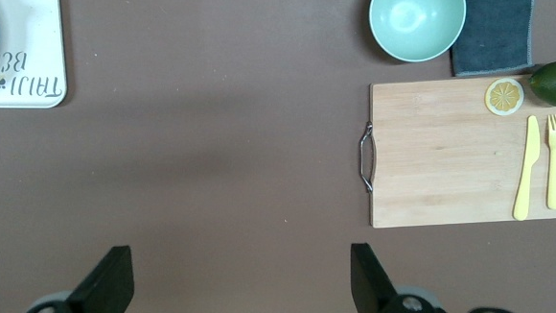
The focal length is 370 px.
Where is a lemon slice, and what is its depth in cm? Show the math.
Position in the image: (505, 93)
Opposite edges: (485, 96), (523, 96)
Size in pixels = 523 - 485 = 38 px
Physical size ~ 5.9 cm
Depth = focal length * physical size / size in pixels = 370 * 5.9 / 38 = 57.4 cm
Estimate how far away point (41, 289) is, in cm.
63.4
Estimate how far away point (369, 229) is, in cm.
61.2
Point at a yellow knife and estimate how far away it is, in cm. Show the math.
Position in the image: (532, 139)
Opposite edges: (520, 220), (536, 118)
Size in pixels = sqrt((536 - 520)**2 + (220 - 118)**2) = 103 px
Physical size ~ 16.8 cm
Depth = focal length * physical size / size in pixels = 370 * 16.8 / 103 = 60.3 cm
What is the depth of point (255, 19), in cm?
55.5
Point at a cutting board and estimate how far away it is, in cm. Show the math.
Position in the image: (448, 156)
Opposite edges: (365, 154), (547, 148)
Size in pixels = sqrt((547 - 365)**2 + (154 - 148)**2) = 182 px
Physical size ~ 28.6 cm
Depth = focal length * physical size / size in pixels = 370 * 28.6 / 182 = 58.1 cm
